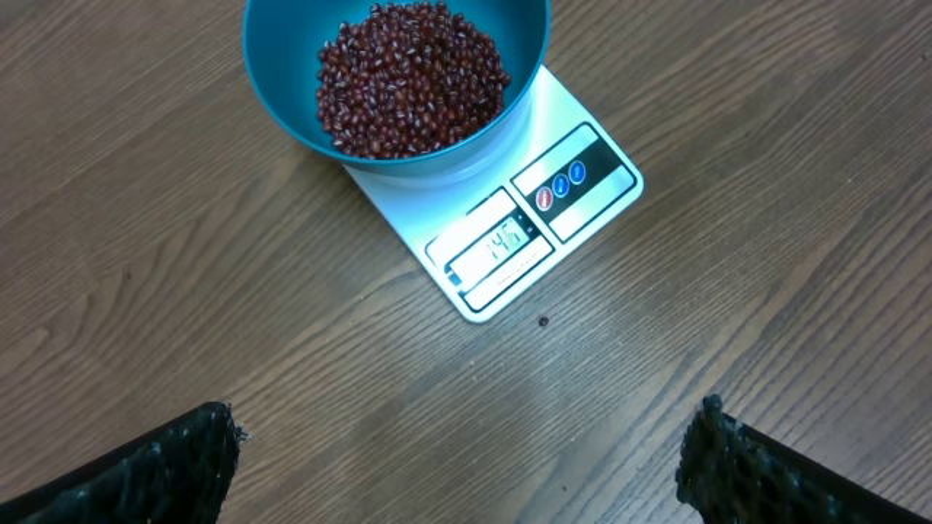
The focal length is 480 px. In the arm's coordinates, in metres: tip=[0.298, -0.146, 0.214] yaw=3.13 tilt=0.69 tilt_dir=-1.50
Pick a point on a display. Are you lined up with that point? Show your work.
Display: pixel (495, 239)
Spot straight below the gripper: (486, 391)
Offset right in the image ~ 0.006 m
Offset up in the image ~ 0.096 m
Image right, in the arm's axes = (cos(yaw), sin(yaw)) = (cos(3.13), sin(3.13)) = (-1.000, 0.012)
Image up, in the arm's axes = (-sin(yaw), cos(yaw)) = (-0.012, -1.000)
Move = offset right * image right + offset up * image up = 0.006 * (-1.000, 0.012) + 0.096 * (-0.012, -1.000) = (-0.007, -0.096) m
Goal = tip + move = (0.298, -0.146) + (-0.007, -0.096) = (0.291, -0.242) m
Length of the move = sqrt((-0.007)**2 + (-0.096)**2) = 0.096 m
Lined up (within 0.02 m)? 0.096 >= 0.02, so no
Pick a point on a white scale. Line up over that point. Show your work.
White scale: pixel (591, 184)
Spot straight below the gripper: (486, 391)
Offset right in the image ~ 0.069 m
Offset up in the image ~ 0.134 m
Image right, in the arm's axes = (cos(yaw), sin(yaw)) = (cos(3.13), sin(3.13)) = (-1.000, 0.012)
Image up, in the arm's axes = (-sin(yaw), cos(yaw)) = (-0.012, -1.000)
Move = offset right * image right + offset up * image up = 0.069 * (-1.000, 0.012) + 0.134 * (-0.012, -1.000) = (-0.071, -0.133) m
Goal = tip + move = (0.298, -0.146) + (-0.071, -0.133) = (0.227, -0.279) m
Length of the move = sqrt((-0.071)**2 + (-0.133)**2) = 0.151 m
Lined up to begin with (within 0.02 m)? 0.151 >= 0.02, so no
